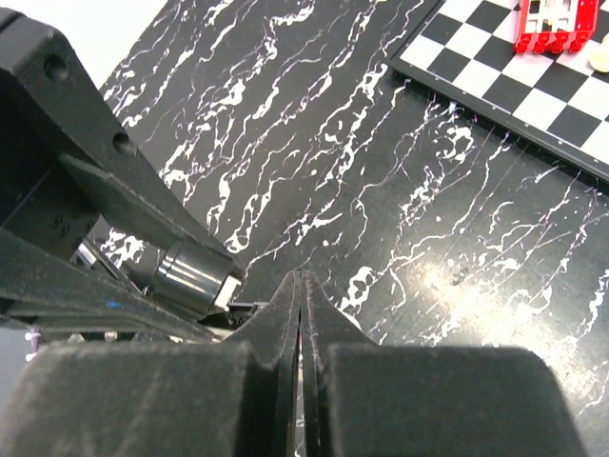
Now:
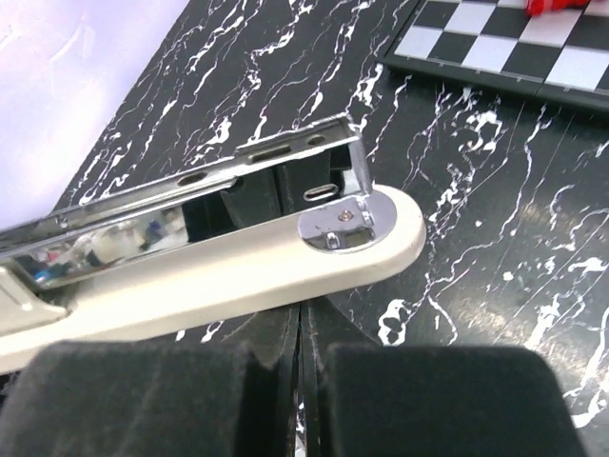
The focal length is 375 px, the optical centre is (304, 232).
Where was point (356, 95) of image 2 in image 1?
[361, 87]
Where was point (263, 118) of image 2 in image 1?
[275, 89]
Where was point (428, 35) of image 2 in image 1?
[431, 48]
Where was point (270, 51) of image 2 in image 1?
[289, 23]
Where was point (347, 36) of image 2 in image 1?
[362, 26]
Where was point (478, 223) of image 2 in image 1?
[438, 218]
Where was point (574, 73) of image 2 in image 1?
[535, 112]
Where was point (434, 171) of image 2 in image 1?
[413, 170]
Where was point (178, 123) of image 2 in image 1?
[193, 75]
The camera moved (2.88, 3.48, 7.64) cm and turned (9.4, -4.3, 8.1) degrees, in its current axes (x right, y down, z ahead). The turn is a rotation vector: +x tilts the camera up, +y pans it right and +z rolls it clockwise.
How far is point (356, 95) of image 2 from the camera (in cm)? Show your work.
Same point in image 1: (361, 87)
Lens distortion: small
With the camera's turn undone = (361, 87) rotated by (-9.4, 4.3, -8.1) degrees = (370, 144)
Parallax in y = 144 - 95 = 49 px
Pixels from centre = 144 - 232 = -88 px
Depth = (focal length * move down - pixels from centre * move ahead) / parallax = (375 * 3.48 - (-88) * 7.64) / 49 = (1305 - (-672.32)) / 49 = 1977.32 / 49 = 40.4 cm
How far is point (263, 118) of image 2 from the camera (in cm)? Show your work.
Same point in image 1: (275, 89)
Lens distortion: small
With the camera's turn undone = (275, 89) rotated by (-9.4, 4.3, -8.1) degrees = (289, 159)
Parallax in y = 159 - 118 = 41 px
Pixels from centre = 159 - 232 = -73 px
Depth = (focal length * move down - pixels from centre * move ahead) / parallax = (375 * 3.48 - (-73) * 7.64) / 41 = (1305 - (-557.72)) / 41 = 1862.72 / 41 = 45.4 cm
